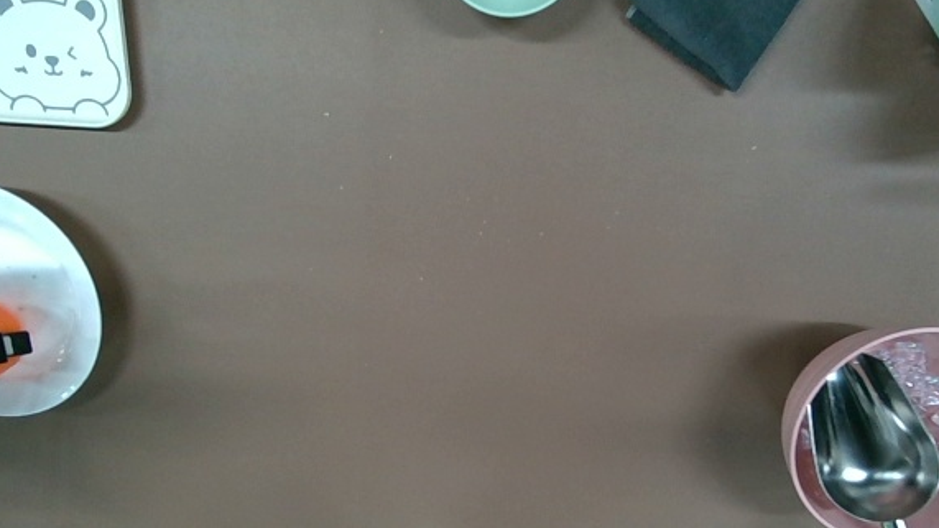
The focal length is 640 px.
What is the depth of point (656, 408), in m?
0.625
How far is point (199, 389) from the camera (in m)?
0.639
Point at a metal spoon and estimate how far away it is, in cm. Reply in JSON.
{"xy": [880, 466], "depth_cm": 54.8}
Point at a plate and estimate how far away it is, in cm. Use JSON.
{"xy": [17, 260], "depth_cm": 60.1}
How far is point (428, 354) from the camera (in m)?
0.618
